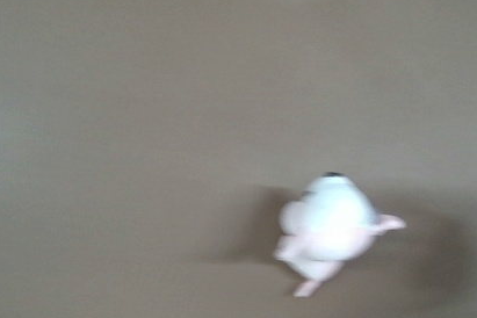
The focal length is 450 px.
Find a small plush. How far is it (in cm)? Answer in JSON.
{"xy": [331, 225], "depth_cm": 55.2}
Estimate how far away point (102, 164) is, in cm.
65.1
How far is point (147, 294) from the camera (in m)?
0.662
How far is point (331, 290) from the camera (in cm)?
72.3
